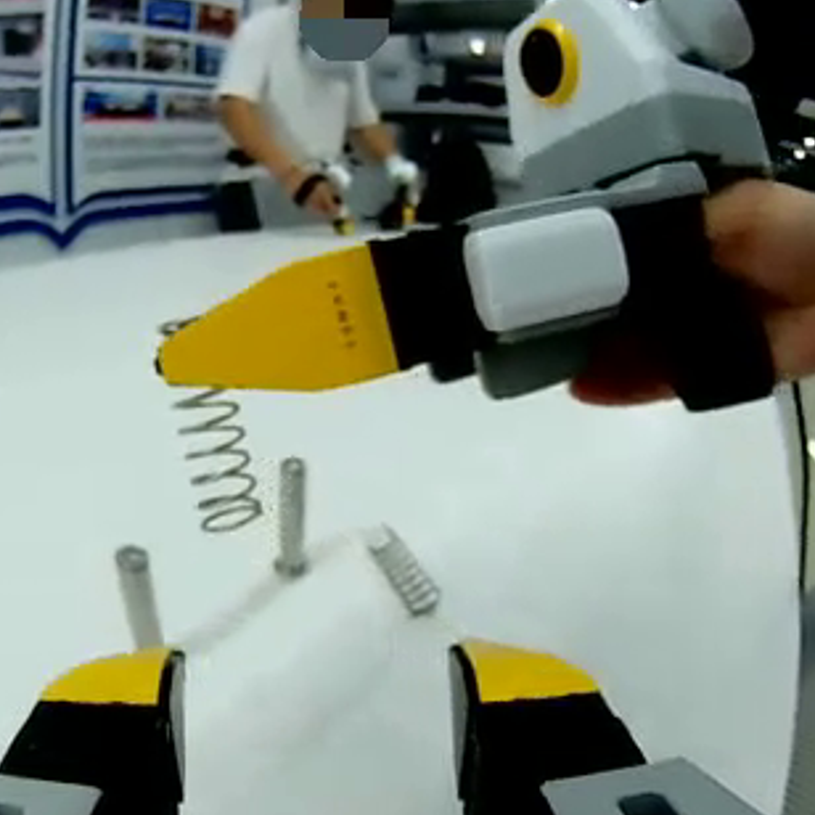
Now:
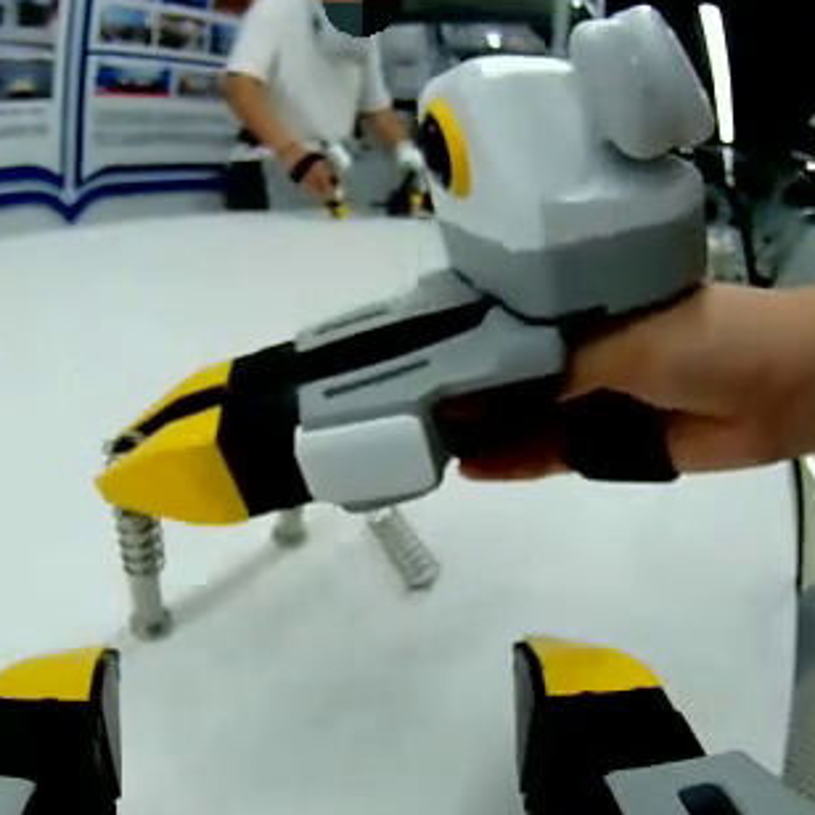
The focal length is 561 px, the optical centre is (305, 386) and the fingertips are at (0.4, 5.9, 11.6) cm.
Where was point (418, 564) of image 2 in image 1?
[419, 590]
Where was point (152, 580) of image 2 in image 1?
[150, 619]
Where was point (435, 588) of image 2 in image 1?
[436, 613]
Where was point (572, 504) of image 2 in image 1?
[577, 512]
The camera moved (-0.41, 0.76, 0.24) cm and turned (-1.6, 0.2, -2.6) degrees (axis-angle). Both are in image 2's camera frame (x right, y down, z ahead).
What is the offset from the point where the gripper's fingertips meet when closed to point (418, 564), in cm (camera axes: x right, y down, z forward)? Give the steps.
In image 1: (419, 590)
Lens distortion: too large to triangulate
Depth by eye: about 23.4 cm
Right of the camera: about 4.9 cm
Down from the camera: about 7.8 cm
Offset = (right, down, depth) - fingertips = (4.9, 7.8, 23.4) - (0.4, 5.9, 11.6) = (4.5, 1.9, 11.8) cm
If I closed now, would that point be between the fingertips? no
